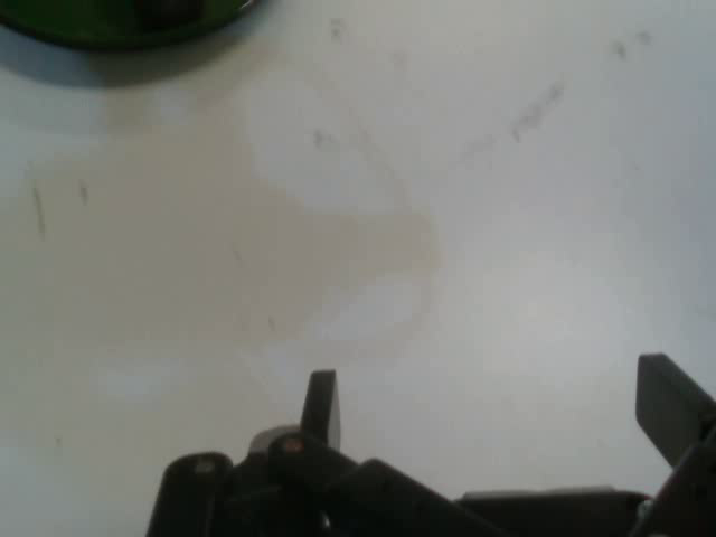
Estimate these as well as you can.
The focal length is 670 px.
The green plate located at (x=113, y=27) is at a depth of 38.7 cm.
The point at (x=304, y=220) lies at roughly 36.8 cm from the camera.
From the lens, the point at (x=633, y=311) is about 37.8 cm away.
